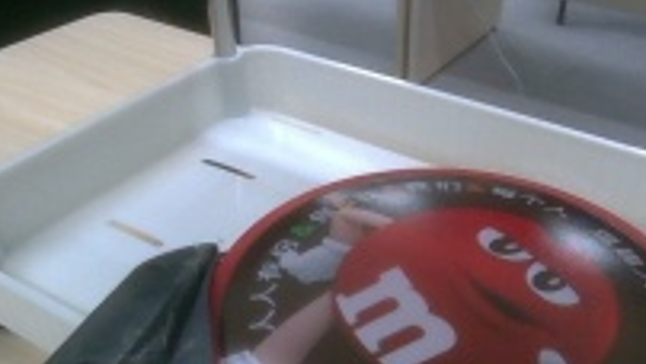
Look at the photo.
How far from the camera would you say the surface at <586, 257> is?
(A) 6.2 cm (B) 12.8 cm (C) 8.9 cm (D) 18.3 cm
(C)

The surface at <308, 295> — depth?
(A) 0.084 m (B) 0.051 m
(A)

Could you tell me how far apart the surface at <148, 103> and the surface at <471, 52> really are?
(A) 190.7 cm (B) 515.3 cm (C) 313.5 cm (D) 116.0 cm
(A)

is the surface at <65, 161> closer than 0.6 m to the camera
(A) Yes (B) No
(A)

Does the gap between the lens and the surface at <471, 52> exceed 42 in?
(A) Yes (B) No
(A)

